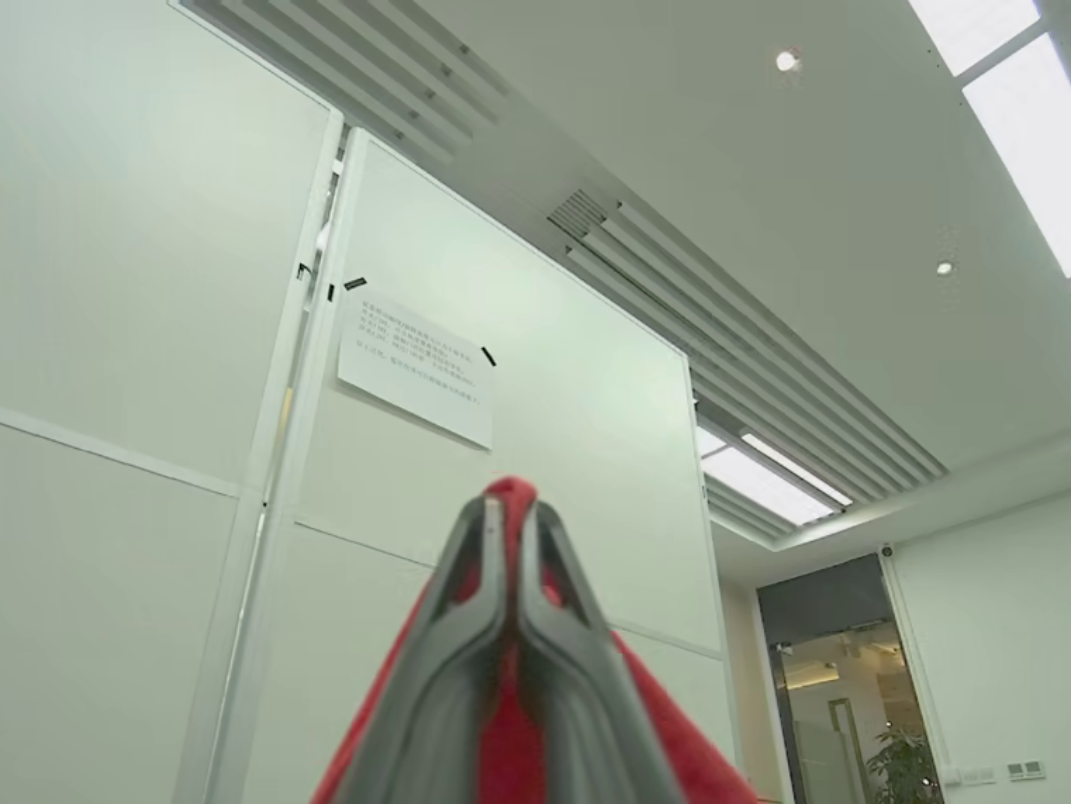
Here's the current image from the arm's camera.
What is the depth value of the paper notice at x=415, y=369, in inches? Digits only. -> 45.0
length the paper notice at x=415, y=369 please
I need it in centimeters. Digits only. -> 29.2
